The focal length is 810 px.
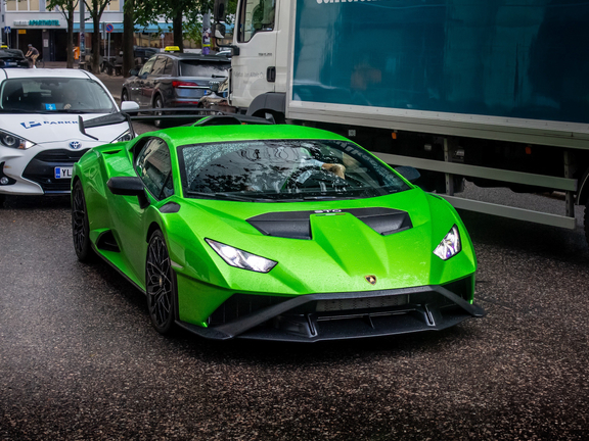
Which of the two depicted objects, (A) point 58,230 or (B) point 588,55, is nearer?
(B) point 588,55

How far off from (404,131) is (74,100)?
452cm

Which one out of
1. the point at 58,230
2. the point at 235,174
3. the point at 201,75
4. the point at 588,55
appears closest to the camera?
the point at 235,174

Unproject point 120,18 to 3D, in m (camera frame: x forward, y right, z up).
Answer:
(78.84, -17.03, 19.73)

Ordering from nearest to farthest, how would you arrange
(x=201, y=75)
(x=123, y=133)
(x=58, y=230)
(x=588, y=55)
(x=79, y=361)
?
(x=79, y=361), (x=588, y=55), (x=58, y=230), (x=123, y=133), (x=201, y=75)

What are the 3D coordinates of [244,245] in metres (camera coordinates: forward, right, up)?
(4.47, -0.28, -0.14)

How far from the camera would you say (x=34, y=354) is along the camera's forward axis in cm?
467

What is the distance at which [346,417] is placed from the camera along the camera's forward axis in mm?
3771

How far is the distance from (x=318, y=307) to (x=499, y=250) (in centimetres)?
379

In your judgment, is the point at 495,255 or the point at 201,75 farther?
the point at 201,75

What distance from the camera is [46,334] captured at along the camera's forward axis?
504 cm

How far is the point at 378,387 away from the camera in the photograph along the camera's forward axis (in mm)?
4145

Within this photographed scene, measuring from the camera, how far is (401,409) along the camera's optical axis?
3.86 meters

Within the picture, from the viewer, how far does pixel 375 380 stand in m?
4.25

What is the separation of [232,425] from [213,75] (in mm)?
16126

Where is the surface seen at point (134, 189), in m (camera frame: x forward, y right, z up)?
(5.32, -1.06, 0.21)

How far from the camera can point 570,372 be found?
4.39 m

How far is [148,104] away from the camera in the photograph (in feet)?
65.7

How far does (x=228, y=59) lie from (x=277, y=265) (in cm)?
1556

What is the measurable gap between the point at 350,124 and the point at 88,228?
352 cm

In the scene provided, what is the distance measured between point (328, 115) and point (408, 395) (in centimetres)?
583

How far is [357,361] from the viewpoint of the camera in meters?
4.52

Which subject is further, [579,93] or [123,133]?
[123,133]
